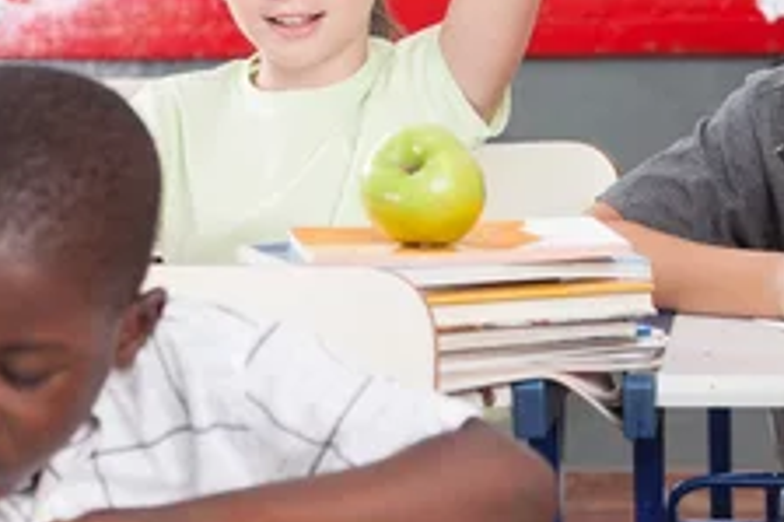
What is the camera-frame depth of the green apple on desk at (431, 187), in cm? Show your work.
Edges: (424, 126), (424, 249)
Real size parallel to the image plane ≈ 10.5 cm
Size in pixels = 249 − 126 = 123 px
Focal length ≈ 2900 px
Distance = focal length × real size / size in pixels = 2900 × 10.5 / 123 = 247.6 cm
